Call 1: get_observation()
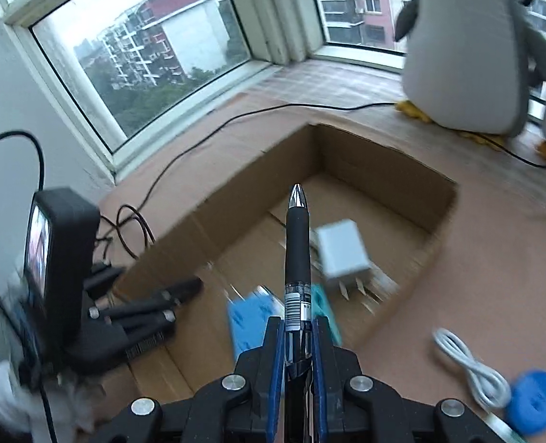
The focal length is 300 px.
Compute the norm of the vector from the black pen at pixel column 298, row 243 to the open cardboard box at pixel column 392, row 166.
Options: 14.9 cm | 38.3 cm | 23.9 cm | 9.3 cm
14.9 cm
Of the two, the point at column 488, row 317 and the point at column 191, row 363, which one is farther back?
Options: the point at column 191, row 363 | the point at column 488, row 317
the point at column 191, row 363
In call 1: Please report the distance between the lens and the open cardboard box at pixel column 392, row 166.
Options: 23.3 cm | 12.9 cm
23.3 cm
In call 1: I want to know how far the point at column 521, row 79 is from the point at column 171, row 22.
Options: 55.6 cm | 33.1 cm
55.6 cm
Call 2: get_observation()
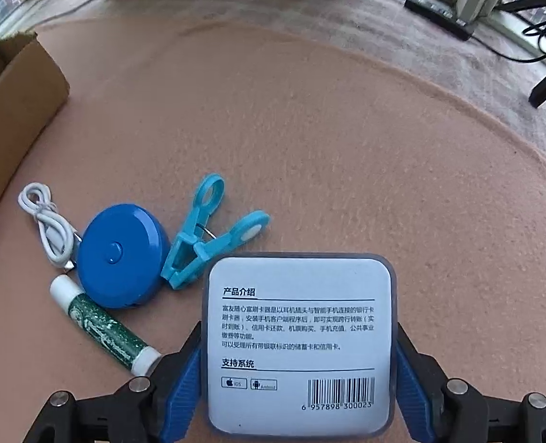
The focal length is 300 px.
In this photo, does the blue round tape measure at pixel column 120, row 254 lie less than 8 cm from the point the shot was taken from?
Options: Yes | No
No
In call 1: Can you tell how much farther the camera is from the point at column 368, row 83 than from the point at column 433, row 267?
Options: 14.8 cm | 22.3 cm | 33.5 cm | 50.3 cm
22.3 cm
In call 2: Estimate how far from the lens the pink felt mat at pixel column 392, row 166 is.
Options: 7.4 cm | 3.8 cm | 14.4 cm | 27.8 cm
14.4 cm
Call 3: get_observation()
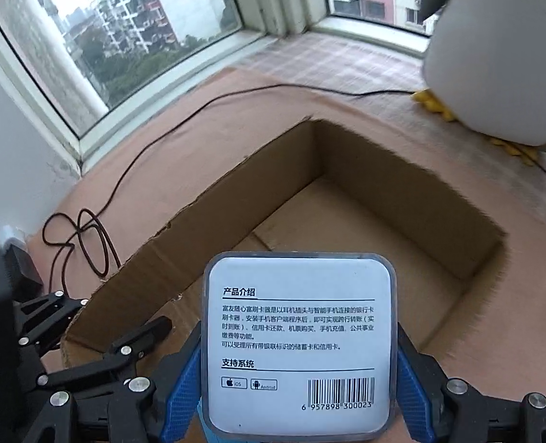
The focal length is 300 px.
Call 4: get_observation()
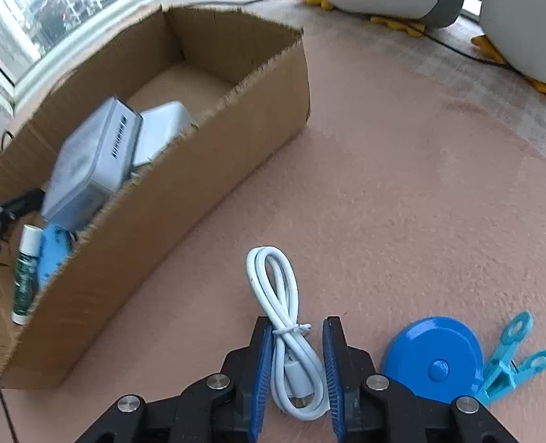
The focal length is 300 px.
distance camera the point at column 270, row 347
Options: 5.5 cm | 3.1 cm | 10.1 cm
10.1 cm
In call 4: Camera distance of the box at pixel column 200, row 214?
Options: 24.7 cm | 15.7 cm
15.7 cm
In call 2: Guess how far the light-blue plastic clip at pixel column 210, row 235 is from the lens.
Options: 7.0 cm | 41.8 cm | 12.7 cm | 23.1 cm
12.7 cm
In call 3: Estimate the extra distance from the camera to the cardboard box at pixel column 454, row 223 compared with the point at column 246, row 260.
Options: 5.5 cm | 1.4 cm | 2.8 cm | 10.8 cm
5.5 cm
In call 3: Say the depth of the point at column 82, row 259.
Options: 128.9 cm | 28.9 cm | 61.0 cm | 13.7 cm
28.9 cm
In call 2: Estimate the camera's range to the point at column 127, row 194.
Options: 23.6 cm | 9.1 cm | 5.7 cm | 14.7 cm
14.7 cm
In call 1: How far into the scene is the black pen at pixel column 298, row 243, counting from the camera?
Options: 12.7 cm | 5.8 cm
12.7 cm
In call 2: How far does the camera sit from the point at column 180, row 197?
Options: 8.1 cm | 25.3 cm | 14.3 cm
14.3 cm
